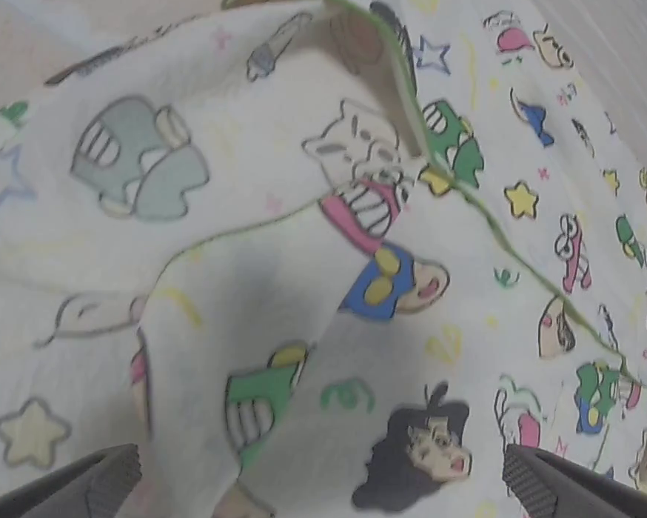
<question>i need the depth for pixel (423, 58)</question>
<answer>Close to 0.177 m.</answer>
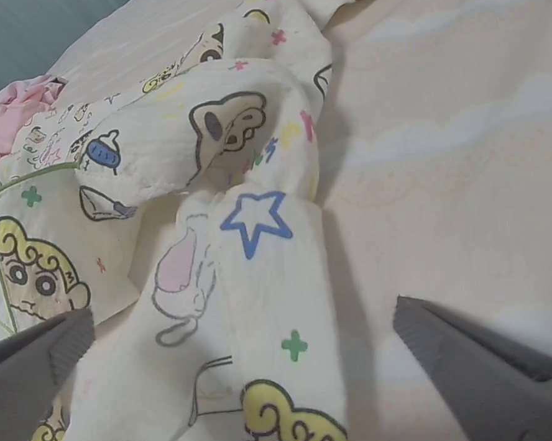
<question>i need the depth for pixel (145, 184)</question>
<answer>Close to 0.118 m.</answer>
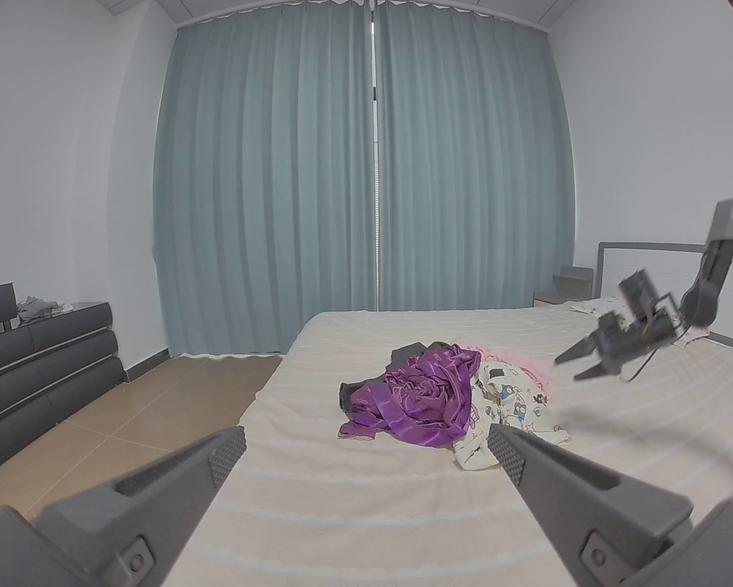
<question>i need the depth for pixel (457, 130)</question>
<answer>Close to 1.609 m.</answer>
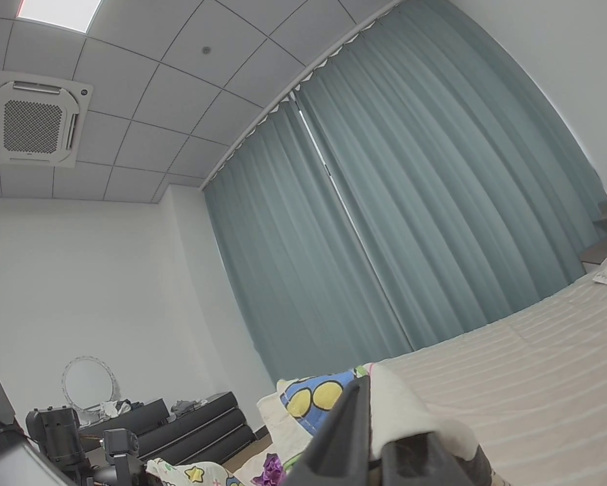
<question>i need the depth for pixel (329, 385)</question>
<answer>Close to 0.097 m.</answer>
